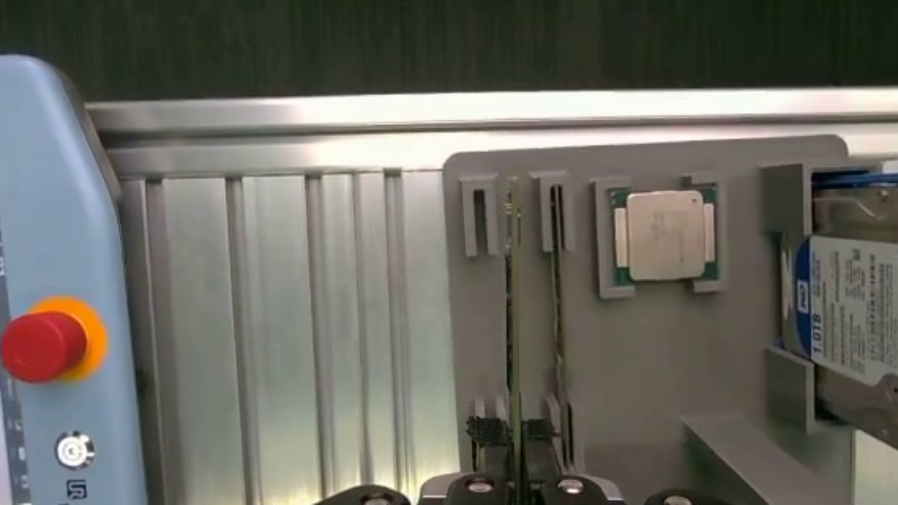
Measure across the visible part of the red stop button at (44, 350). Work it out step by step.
Actual size ≈ 2.9 cm
Edges: (44, 311), (44, 382)
Size in pixels = 382 − 311 = 71 px
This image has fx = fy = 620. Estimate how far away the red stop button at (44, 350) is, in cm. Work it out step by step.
Distance = focal length × actual size ÷ size in pixels = 620 × 2.9 ÷ 71 = 25.3 cm
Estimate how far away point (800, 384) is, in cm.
28.6
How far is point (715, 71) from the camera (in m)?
1.16
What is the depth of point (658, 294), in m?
0.31
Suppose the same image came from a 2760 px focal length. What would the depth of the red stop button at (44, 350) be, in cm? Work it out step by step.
Distance = focal length × actual size ÷ size in pixels = 2760 × 2.9 ÷ 71 = 112.7 cm
